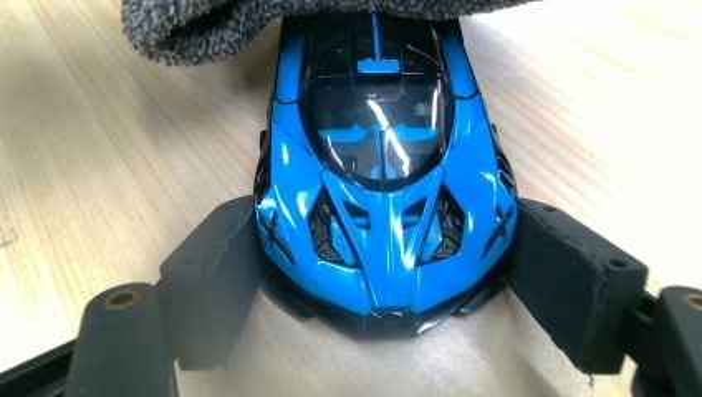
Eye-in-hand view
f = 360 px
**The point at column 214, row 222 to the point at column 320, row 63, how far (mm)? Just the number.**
47

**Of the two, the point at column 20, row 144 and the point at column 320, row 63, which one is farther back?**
point at column 20, row 144

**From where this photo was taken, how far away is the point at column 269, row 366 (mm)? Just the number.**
91

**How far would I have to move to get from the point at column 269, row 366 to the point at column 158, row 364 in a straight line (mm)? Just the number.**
49

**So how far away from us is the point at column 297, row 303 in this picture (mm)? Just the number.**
86

